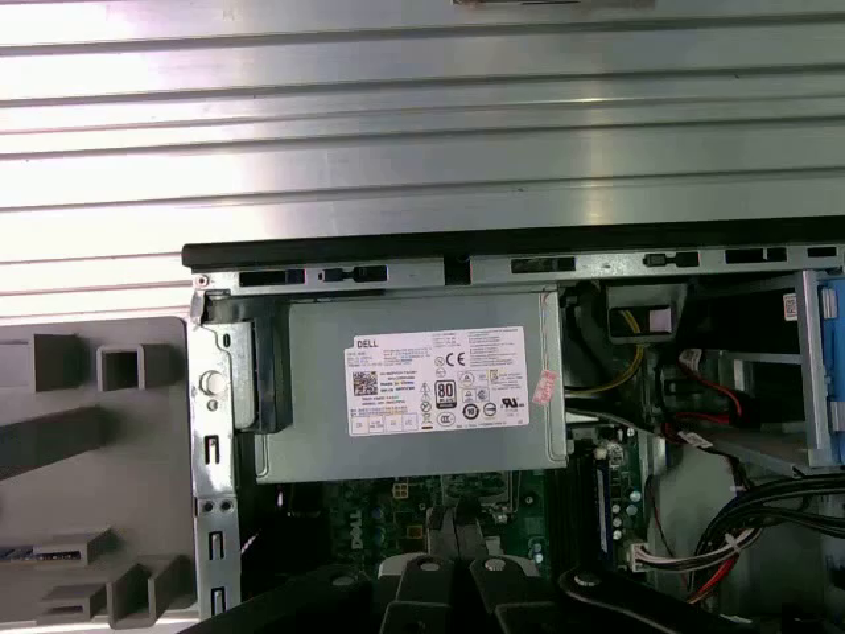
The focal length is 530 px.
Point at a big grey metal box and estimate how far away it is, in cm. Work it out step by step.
Pixel: (318, 448)
Opposite edges: (292, 391), (538, 377)
Size in the image = sqrt((538 - 292)^2 + (391 - 377)^2) = 246 px
Real size: about 10.6 cm
Distance = focal length * real size / size in the image = 530 * 10.6 / 246 = 22.8 cm
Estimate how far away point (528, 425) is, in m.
0.226
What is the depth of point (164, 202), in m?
0.248
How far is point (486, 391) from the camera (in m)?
0.227
